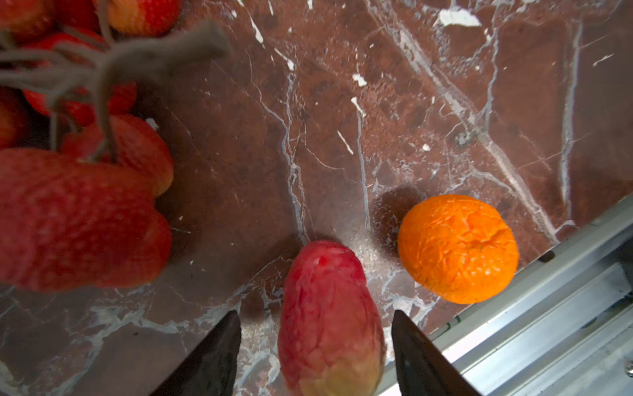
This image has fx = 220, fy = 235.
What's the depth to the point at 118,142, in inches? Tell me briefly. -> Roughly 3.4 in from the viewpoint.
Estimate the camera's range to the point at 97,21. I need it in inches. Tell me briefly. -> Around 3.8 in.
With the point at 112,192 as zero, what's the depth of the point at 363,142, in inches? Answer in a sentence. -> The point at 363,142 sits 2.7 in further back.
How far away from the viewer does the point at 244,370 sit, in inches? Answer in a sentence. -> The camera is 5.0 in from the point at 244,370.
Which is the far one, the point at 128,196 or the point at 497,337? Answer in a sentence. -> The point at 497,337 sits farther back.
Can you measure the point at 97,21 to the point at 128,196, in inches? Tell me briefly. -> ~3.3 in
